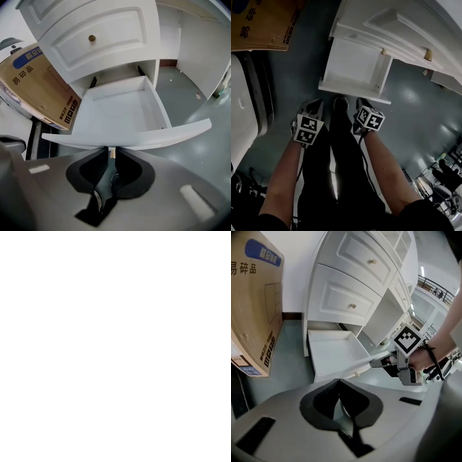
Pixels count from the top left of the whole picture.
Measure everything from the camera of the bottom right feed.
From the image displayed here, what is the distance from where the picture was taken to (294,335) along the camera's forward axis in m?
0.517

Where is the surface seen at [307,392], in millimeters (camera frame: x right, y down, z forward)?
(-42, 52, 59)

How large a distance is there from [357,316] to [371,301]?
0.113 m

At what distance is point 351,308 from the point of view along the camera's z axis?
317 millimetres

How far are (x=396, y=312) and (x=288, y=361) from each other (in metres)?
1.214

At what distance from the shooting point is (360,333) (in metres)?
1.101

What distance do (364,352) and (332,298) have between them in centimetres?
36.6

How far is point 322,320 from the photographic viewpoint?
0.947 feet

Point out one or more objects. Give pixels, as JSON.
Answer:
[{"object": "brown cardboard box", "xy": [243, 302]}]

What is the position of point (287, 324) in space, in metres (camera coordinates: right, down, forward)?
(-0.643, -0.246, 0.565)

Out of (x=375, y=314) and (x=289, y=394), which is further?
(x=375, y=314)

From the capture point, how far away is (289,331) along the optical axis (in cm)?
52.0

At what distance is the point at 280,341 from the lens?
41.1cm

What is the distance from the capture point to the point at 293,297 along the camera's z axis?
1.600ft

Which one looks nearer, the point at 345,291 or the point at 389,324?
the point at 345,291

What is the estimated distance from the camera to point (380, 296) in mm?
330

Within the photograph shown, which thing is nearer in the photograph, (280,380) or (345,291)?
(345,291)

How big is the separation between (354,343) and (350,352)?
8.2 centimetres
